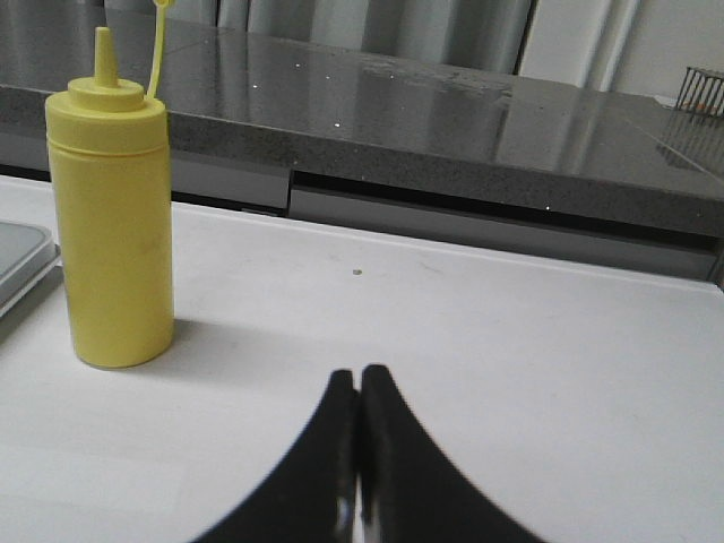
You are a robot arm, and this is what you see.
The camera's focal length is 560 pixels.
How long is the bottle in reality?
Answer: About 19.8 centimeters.
